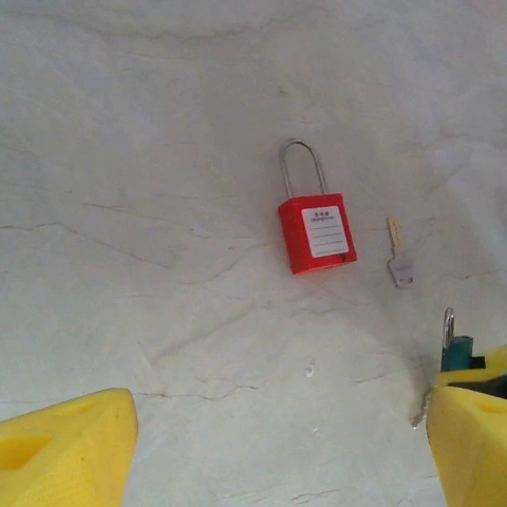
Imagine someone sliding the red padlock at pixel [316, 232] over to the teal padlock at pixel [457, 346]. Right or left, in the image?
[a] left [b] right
[b] right
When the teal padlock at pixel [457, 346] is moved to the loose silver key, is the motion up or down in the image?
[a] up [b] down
[a] up
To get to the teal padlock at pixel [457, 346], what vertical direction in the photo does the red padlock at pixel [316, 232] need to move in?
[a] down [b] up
[a] down
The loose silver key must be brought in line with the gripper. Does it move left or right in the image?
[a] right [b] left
[b] left
